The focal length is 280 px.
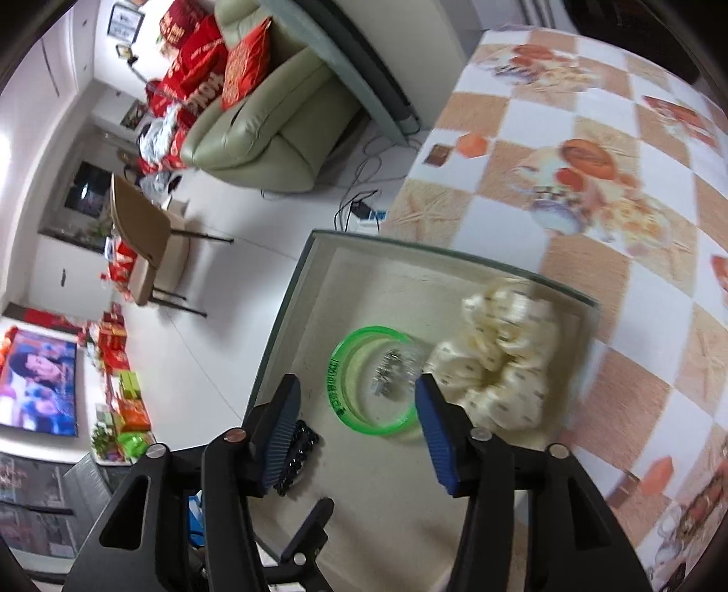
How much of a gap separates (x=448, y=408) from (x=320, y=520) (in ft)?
0.395

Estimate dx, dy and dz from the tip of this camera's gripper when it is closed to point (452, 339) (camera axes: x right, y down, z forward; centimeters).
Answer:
(5.5, -2.0, 2.7)

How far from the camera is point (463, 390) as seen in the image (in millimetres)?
147

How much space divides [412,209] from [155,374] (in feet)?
7.741

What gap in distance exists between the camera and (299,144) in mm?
741

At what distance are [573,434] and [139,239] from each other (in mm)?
1503

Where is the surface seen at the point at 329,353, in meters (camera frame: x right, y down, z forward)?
(-0.022, 0.035, 0.224)

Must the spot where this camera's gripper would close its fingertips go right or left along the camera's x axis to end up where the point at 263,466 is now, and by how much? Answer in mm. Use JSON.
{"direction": "left", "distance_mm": 28}

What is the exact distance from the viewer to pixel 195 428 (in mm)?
1329

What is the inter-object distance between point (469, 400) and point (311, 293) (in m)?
0.153

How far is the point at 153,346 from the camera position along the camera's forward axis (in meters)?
1.891

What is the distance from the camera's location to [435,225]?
20.1 centimetres

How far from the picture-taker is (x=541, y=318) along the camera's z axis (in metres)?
0.103

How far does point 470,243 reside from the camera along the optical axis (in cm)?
18.4

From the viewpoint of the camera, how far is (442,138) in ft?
0.692

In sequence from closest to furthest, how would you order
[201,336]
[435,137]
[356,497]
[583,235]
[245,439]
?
[245,439] < [583,235] < [356,497] < [435,137] < [201,336]

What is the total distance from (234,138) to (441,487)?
92.5 cm

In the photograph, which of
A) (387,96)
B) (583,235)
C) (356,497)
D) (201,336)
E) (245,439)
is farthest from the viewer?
(201,336)

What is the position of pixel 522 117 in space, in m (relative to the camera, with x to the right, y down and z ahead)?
(0.147, -0.172, 0.171)

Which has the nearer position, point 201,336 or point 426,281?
point 426,281

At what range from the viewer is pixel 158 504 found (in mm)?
43

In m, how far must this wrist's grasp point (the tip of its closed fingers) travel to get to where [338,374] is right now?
0.080

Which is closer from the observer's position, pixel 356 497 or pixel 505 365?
pixel 505 365

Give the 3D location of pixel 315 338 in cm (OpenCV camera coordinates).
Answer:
(-3.6, 2.4, 23.6)

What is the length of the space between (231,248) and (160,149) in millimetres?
1728

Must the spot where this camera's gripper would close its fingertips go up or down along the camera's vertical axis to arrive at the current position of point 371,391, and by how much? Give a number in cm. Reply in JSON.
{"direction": "down", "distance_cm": 2.2}

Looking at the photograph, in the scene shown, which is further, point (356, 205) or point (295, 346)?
point (356, 205)
